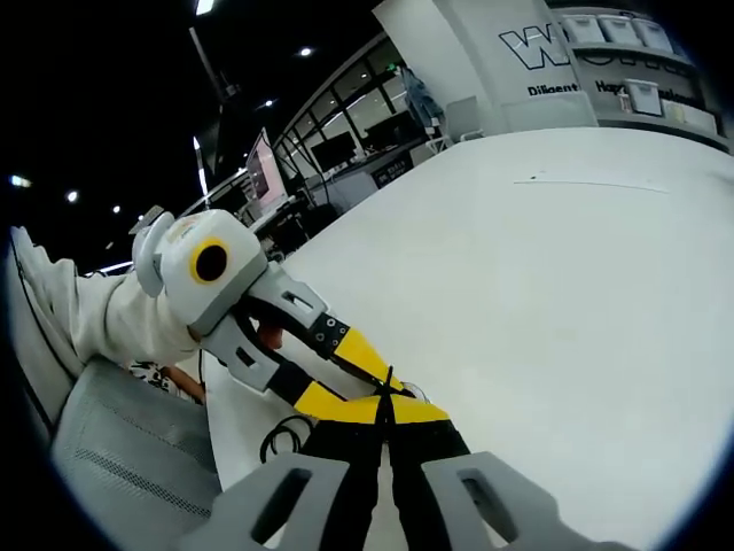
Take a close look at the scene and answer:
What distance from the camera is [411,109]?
6.657 ft

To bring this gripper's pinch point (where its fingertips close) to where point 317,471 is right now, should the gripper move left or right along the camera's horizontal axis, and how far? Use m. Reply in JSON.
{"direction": "left", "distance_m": 0.020}

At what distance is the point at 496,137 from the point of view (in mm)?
747

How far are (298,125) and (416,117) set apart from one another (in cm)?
365.6

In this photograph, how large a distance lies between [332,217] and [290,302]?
256.8cm

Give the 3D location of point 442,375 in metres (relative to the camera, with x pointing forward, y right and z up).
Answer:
(0.153, 0.044, -0.064)

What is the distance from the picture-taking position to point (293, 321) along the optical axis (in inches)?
6.01

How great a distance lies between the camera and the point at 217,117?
410 millimetres

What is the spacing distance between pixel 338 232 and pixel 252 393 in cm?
39.5

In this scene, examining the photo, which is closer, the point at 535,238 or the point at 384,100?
the point at 535,238

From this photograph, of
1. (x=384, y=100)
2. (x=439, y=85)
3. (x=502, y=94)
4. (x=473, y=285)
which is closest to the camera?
(x=473, y=285)

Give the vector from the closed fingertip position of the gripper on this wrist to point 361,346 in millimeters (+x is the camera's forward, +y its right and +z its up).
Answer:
(18, -14, 23)

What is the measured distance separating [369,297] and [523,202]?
0.245 metres

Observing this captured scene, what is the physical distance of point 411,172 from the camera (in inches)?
29.54

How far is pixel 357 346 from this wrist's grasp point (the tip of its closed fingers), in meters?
0.033

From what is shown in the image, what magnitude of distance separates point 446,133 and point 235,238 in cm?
247.3

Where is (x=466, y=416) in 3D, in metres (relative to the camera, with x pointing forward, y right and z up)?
(0.122, 0.052, -0.080)

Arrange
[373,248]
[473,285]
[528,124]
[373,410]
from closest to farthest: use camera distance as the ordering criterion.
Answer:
[373,410] < [473,285] < [373,248] < [528,124]

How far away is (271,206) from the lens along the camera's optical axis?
0.748 metres

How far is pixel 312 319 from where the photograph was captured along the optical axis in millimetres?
151

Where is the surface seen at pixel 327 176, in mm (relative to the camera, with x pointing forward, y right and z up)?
(2619, -594, 1240)

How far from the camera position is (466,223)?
304 millimetres

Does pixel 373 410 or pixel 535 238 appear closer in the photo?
pixel 373 410

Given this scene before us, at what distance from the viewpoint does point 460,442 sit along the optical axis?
0.063m

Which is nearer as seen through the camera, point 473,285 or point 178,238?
point 178,238

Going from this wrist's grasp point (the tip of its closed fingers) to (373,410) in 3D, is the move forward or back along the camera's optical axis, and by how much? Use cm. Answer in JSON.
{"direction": "back", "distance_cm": 3.6}

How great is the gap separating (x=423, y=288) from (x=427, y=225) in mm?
149
